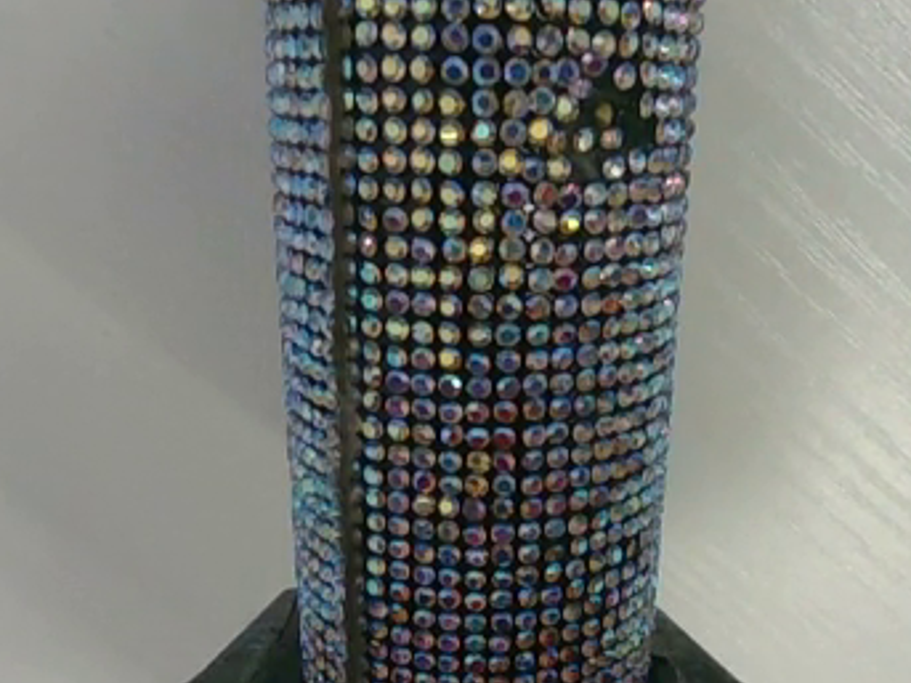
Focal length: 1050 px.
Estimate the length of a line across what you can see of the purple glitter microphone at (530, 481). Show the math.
Real size ≈ 3.4 cm
Edge pixels: (293, 481), (662, 481)
Size in pixels = 662 - 293 = 369 px
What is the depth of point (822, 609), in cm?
16.5
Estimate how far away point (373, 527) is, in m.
0.091
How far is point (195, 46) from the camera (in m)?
0.136
